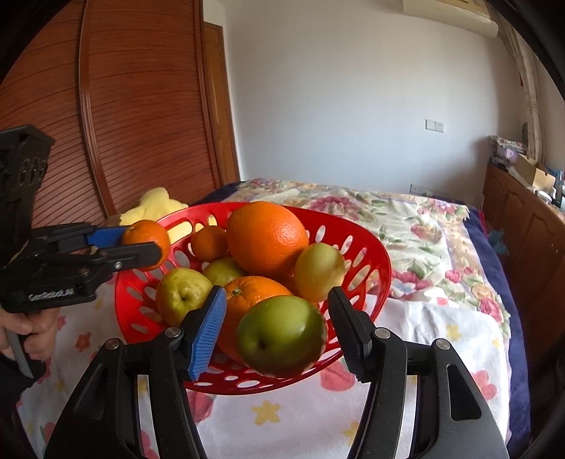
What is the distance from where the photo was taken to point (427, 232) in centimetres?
79.4

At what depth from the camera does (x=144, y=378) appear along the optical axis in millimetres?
160

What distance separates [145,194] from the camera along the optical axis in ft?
2.221

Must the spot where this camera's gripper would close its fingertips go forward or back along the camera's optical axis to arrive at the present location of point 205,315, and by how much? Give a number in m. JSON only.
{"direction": "back", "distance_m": 0.043}

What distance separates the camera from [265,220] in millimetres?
207

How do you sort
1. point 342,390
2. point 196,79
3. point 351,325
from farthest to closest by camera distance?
point 196,79 > point 342,390 > point 351,325

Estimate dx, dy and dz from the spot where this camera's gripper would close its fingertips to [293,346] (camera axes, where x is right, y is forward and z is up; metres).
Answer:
(0.007, -0.036, -0.017)

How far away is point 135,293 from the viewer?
17.0 centimetres

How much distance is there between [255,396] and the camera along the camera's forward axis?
15.4 centimetres

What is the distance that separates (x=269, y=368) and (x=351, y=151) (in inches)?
77.49

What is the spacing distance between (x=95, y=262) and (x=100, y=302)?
0.245 meters

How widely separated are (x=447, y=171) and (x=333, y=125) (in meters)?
1.105

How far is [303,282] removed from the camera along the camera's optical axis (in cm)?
19.0

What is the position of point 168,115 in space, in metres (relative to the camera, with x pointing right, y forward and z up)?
(-0.529, 0.851, 0.579)

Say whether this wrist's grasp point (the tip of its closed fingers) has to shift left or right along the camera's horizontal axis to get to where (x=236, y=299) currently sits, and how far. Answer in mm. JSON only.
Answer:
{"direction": "left", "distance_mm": 30}

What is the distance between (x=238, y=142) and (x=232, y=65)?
0.887 metres

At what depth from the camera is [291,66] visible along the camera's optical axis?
1.528 metres

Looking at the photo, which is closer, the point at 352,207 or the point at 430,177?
the point at 352,207

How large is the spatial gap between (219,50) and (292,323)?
7.989 feet

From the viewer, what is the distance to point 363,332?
0.073 meters

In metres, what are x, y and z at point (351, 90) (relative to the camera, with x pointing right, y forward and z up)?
(0.622, 1.463, 1.201)

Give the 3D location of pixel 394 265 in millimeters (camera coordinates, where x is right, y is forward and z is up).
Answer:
(395, 651, -105)

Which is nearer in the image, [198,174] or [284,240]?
[284,240]

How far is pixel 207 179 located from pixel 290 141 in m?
1.084

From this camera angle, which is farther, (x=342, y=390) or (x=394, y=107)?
(x=394, y=107)

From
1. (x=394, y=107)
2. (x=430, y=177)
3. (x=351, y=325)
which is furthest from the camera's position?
(x=430, y=177)

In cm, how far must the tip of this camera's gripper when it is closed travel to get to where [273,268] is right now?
7.9
